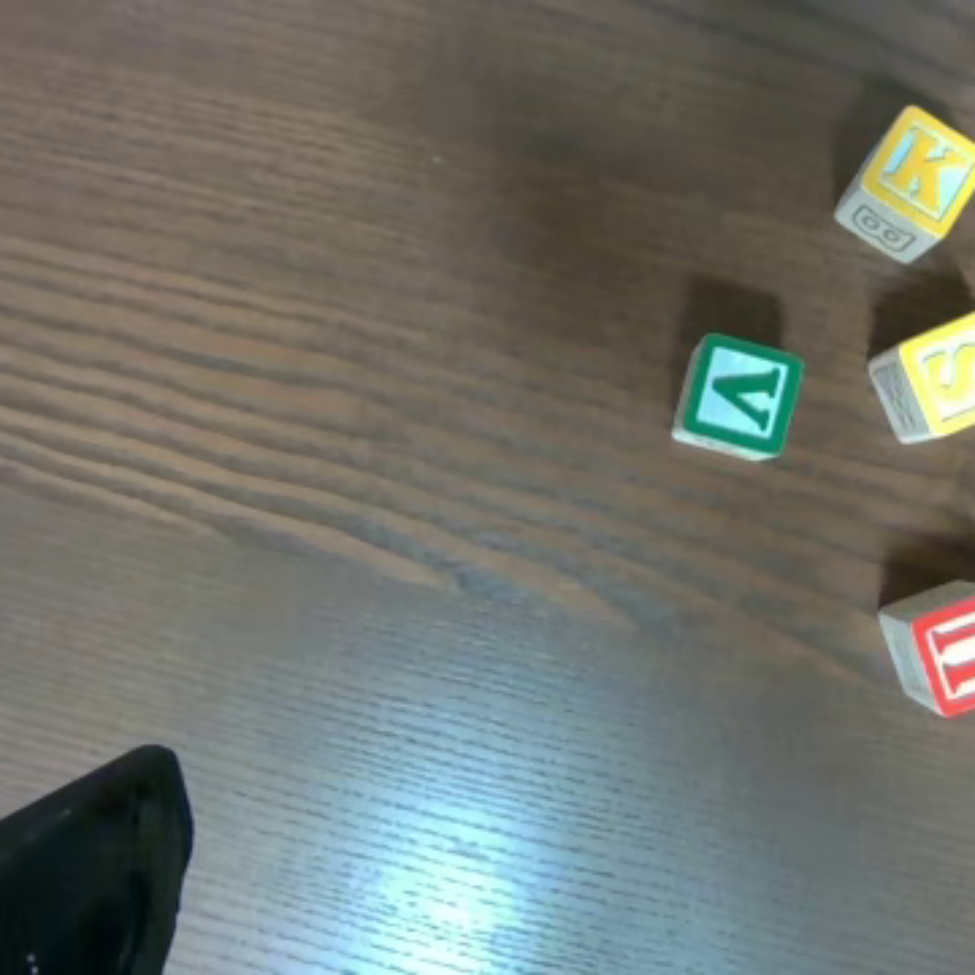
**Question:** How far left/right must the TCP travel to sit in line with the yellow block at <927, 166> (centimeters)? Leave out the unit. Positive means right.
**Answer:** 9.6

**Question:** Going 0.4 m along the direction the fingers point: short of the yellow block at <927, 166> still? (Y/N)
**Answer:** N

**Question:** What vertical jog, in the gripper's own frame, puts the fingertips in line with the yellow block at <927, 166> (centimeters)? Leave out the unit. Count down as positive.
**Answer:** -4.4

